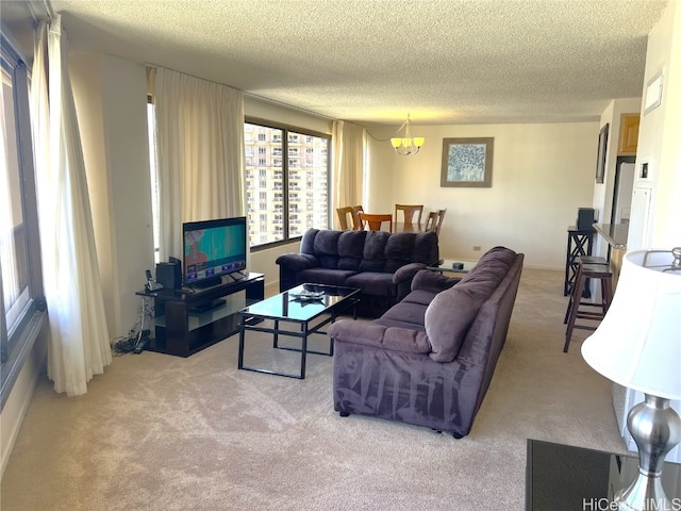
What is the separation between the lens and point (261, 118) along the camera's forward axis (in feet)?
20.0

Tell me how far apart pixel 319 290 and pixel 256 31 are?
7.06 ft

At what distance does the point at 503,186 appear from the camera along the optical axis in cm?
834

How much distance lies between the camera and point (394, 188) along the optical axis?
9.12 m

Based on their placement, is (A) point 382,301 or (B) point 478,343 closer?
(B) point 478,343

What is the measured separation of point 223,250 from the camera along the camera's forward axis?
182 inches

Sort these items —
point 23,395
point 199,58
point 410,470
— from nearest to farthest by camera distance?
point 410,470, point 23,395, point 199,58

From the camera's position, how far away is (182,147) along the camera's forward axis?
4.66 metres

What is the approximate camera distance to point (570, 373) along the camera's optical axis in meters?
3.76

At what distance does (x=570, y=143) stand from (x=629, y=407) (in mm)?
6129

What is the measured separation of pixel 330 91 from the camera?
5.23 meters

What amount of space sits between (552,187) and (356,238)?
4.10m

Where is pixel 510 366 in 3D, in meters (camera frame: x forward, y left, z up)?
(3.86, -1.30, -0.85)

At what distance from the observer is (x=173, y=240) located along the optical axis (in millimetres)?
4621

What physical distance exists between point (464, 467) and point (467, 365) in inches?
20.3

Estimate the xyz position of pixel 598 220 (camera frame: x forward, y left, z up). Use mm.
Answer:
(6066, -3096, 415)

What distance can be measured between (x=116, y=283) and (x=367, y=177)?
219 inches

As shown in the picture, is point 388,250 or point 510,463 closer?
point 510,463

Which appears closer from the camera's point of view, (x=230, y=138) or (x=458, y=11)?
(x=458, y=11)

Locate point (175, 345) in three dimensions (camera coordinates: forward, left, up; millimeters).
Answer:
(3975, 1301, -707)

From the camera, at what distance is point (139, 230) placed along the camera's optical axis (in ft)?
14.1

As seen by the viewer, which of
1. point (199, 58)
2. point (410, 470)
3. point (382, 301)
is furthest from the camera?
point (382, 301)

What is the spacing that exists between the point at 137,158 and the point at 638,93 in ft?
16.0
